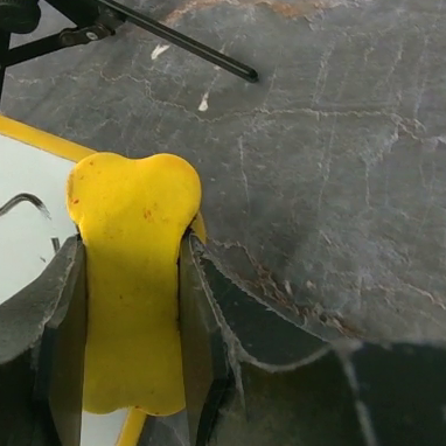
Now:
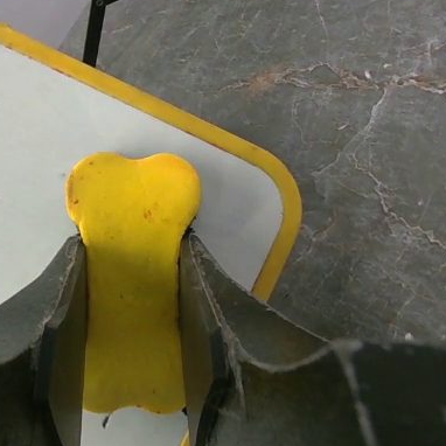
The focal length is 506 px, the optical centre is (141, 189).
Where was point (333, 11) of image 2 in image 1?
[257, 172]
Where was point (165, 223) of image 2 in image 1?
moved
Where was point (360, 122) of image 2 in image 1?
hidden
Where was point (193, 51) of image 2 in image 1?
hidden
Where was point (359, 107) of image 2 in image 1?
hidden
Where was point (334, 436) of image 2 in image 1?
on the gripper
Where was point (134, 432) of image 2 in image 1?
out of view
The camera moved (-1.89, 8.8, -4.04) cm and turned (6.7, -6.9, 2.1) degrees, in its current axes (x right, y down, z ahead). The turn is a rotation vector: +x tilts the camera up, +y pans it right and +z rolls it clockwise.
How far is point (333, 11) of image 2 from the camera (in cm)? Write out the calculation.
Same point in image 1: (257, 172)
Lens distortion: small
Without the rotation = (257, 172) rotated by (-6.7, 6.9, -2.1) degrees = (324, 226)
Parallax in y = 226 - 11 = 215 px
Pixels from centre = 226 - 189 = 37 px
Depth = (focal length * move down - pixels from centre * move ahead) / parallax = (506 * 8.8 - 37 * (-4.04)) / 215 = (4452.8 - (-149.48)) / 215 = 4602.28 / 215 = 21.4 cm
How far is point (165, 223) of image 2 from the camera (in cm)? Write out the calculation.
Same point in image 1: it moved, so can't triangulate
Estimated depth ~ 13.7 cm
